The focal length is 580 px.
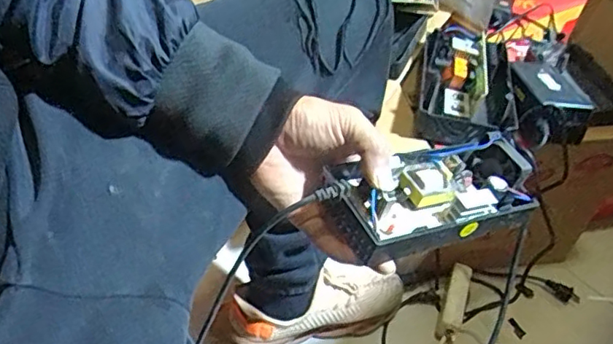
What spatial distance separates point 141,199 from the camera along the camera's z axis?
411 mm

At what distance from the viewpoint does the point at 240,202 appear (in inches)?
17.99

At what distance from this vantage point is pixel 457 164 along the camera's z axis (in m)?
0.493

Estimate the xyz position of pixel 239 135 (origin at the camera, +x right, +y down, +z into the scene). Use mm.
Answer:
(-49, -27, 426)

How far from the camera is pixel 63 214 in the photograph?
0.366 meters

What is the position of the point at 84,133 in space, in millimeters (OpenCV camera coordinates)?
(-161, -28, 418)

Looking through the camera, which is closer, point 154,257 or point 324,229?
point 154,257

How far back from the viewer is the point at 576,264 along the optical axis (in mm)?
1006

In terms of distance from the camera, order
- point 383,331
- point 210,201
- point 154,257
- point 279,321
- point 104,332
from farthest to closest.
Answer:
point 383,331 > point 279,321 > point 210,201 > point 154,257 > point 104,332

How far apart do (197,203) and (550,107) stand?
50.9 centimetres

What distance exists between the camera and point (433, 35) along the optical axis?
85.8cm

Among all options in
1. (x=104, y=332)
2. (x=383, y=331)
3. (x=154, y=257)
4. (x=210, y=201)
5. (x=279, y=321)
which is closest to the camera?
(x=104, y=332)

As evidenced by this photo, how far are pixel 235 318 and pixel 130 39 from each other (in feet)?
1.580

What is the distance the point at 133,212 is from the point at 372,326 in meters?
0.563

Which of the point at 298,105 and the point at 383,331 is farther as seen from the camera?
the point at 383,331

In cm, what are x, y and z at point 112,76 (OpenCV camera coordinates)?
(-13.2, -6.5, 39.2)

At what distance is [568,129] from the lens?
2.404ft

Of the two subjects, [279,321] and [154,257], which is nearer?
[154,257]

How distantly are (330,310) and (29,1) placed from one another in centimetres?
57.2

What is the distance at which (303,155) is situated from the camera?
0.440 meters

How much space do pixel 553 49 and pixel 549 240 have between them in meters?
0.316

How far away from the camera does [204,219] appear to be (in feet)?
1.420

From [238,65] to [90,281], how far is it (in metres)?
0.182
